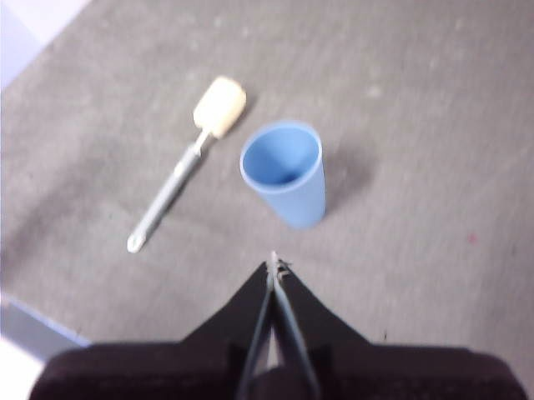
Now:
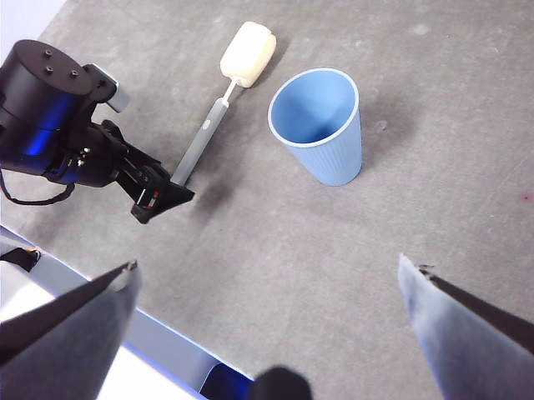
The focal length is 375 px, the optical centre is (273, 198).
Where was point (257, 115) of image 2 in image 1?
[228, 163]
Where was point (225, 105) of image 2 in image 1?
[197, 153]
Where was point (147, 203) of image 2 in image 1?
moved
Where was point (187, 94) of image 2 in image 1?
[160, 141]
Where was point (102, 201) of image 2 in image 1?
[67, 244]
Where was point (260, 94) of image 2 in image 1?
[231, 144]
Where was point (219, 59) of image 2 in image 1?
[192, 111]
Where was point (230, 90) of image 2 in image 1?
[202, 139]
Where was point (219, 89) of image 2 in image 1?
[191, 138]
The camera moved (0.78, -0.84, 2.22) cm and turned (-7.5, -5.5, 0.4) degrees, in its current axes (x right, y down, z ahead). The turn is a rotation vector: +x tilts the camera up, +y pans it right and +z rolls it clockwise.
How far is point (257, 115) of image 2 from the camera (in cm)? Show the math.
In image 1: (228, 163)
Lens distortion: small
Corrected for the turn = (228, 163) rotated by (7.5, 5.5, -0.4) degrees = (263, 113)
Disparity in x = 263 - 257 = 6 px, too small to triangulate
Estimated depth ~ 49.2 cm
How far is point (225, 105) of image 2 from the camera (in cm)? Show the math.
In image 1: (197, 153)
Lens distortion: small
Corrected for the turn = (197, 153) rotated by (7.5, 5.5, -0.4) degrees = (232, 104)
Disparity in x = 232 - 225 = 7 px, too small to triangulate
Estimated depth ~ 49.5 cm
